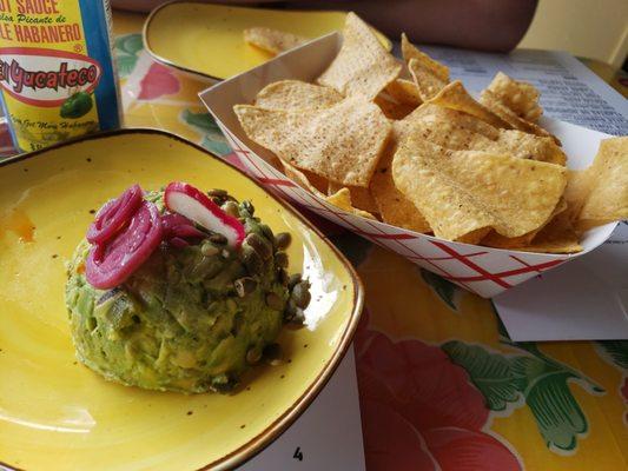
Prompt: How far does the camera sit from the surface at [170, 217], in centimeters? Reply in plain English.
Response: In this image, the depth of the surface at [170, 217] is roughly 30.7 centimeters.

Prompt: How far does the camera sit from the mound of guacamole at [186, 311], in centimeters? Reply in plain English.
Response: In this image, the depth of the mound of guacamole at [186, 311] is roughly 29.8 centimeters.

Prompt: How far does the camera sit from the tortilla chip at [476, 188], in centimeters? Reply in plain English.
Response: In this image, the depth of the tortilla chip at [476, 188] is roughly 37.5 centimeters.

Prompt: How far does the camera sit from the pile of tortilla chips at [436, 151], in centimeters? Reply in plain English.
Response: In this image, the depth of the pile of tortilla chips at [436, 151] is roughly 38.1 centimeters.

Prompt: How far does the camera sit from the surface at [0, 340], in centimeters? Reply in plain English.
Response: In this image, the depth of the surface at [0, 340] is roughly 32.1 centimeters.

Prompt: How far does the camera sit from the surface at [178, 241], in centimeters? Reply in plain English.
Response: In this image, the depth of the surface at [178, 241] is roughly 30.3 centimeters.

